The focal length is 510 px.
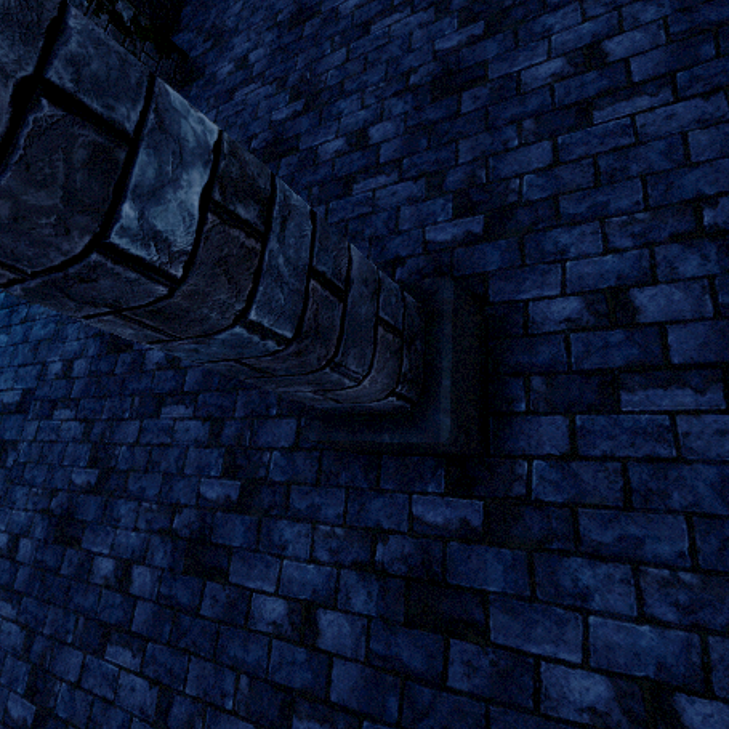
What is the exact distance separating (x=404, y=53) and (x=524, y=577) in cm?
338

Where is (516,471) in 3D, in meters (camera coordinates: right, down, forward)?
(0.67, 0.46, 2.36)

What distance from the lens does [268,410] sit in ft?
10.6

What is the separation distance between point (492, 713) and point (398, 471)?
100 cm

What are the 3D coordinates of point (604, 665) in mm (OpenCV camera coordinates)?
(867, 1078, 2033)

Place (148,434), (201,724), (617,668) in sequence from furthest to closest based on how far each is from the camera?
(148,434), (201,724), (617,668)

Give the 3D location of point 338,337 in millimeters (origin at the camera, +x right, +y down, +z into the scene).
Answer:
(-84, -93, 1619)

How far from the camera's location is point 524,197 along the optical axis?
8.87 ft

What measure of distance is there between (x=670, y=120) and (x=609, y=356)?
3.95 ft

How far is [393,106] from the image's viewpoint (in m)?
3.42

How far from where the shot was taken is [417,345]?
2.10 metres

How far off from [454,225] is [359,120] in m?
1.30

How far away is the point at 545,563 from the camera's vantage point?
7.27 ft

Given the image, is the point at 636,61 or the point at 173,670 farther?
the point at 173,670

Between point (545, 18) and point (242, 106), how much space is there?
2678 mm

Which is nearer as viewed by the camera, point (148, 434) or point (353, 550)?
point (353, 550)

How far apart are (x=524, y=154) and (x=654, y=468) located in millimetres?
1717

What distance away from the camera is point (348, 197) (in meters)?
3.39

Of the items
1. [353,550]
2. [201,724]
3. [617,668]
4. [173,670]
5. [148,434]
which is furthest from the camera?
[148,434]

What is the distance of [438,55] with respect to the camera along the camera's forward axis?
3332 mm

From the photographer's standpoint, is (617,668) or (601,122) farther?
(601,122)

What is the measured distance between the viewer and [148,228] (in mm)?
1031

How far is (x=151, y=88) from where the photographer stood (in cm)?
105
